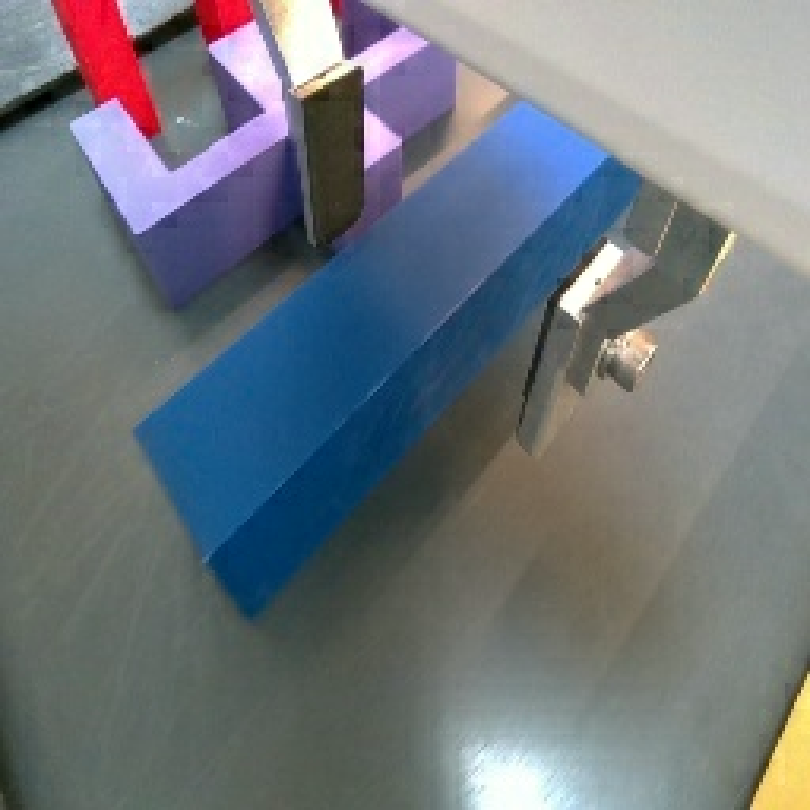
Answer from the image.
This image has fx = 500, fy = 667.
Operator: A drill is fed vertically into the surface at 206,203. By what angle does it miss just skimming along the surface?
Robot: 1 degree.
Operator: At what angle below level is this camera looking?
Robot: 56 degrees.
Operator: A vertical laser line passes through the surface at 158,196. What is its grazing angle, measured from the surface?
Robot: 89 degrees.
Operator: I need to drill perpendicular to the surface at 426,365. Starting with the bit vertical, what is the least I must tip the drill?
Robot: 90 degrees.
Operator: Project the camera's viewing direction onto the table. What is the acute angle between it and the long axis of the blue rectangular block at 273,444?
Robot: 47 degrees.
